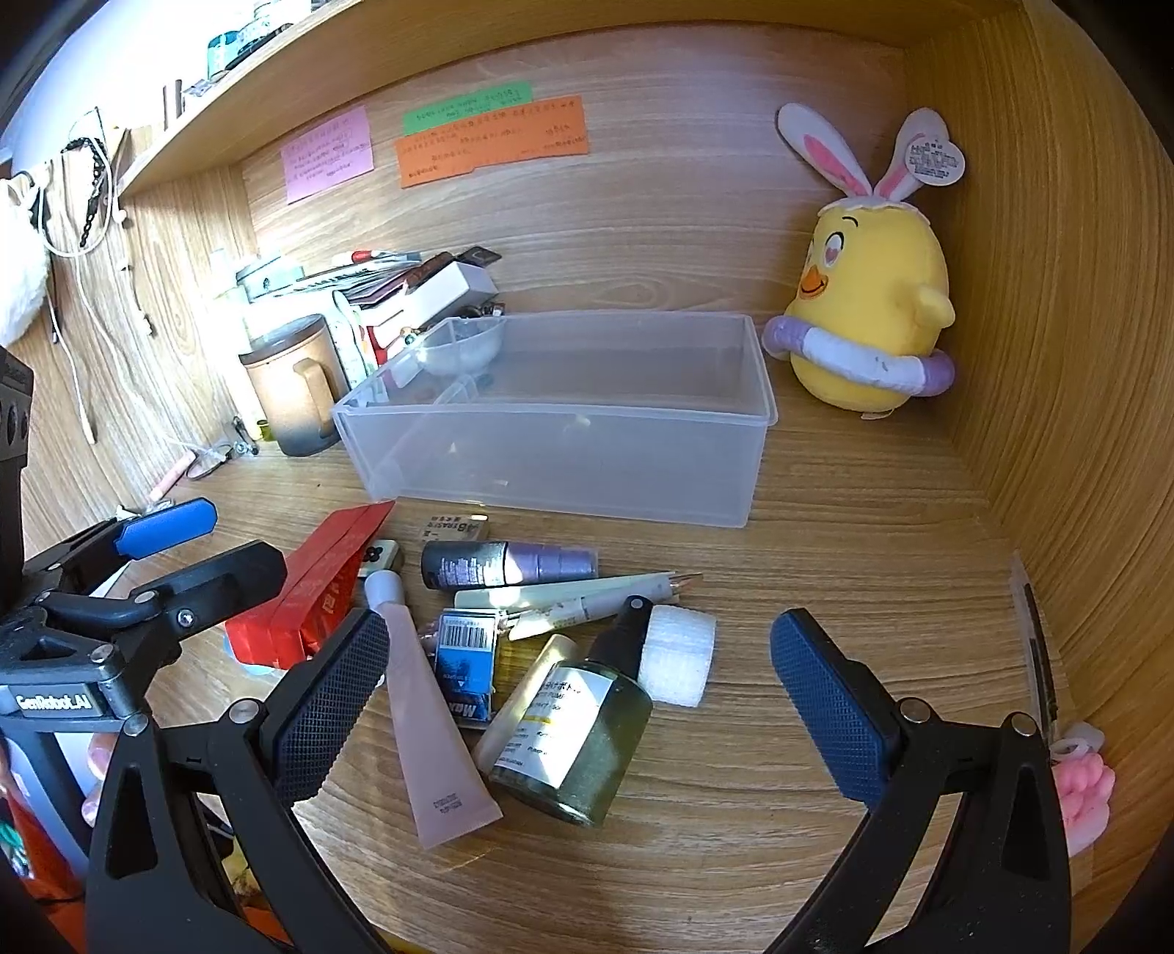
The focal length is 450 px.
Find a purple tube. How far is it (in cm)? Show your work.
Pixel: (450, 564)
Endpoints: (420, 566), (597, 566)
Size in the image = 597 − 420 = 177 px
True size ≈ 8.8 cm
Distance = focal length × true size ÷ size in the image = 450 × 8.8 ÷ 177 = 22.4 cm
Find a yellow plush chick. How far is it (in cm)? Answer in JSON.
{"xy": [874, 282], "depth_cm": 23.2}
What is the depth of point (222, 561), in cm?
10.8
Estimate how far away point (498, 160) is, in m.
0.356
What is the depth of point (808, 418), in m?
0.320
